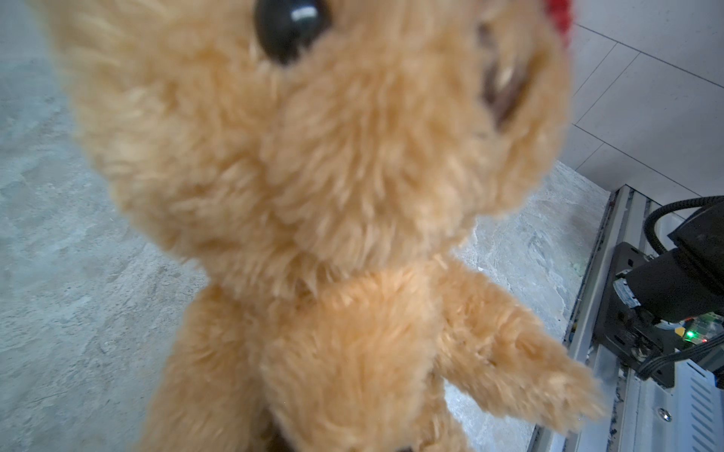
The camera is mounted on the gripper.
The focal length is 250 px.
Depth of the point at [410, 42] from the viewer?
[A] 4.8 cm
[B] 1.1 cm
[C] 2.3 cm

A

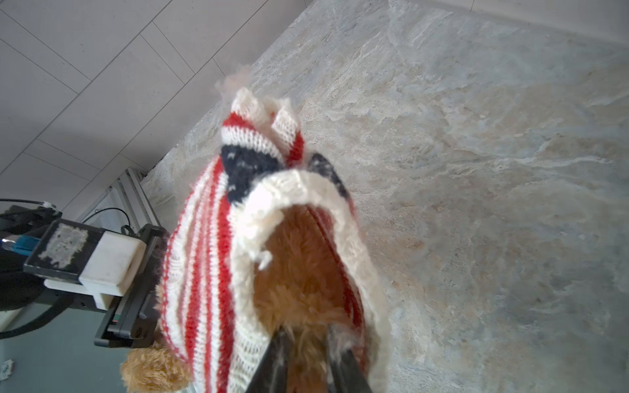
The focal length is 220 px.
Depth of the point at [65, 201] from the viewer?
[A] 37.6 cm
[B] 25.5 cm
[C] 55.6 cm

C

